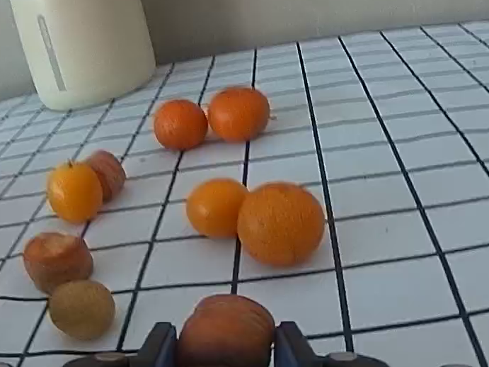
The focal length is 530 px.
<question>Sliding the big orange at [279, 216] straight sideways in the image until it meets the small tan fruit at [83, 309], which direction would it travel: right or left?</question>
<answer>left</answer>
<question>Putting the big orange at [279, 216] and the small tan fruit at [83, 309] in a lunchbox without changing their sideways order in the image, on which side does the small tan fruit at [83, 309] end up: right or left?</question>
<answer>left</answer>
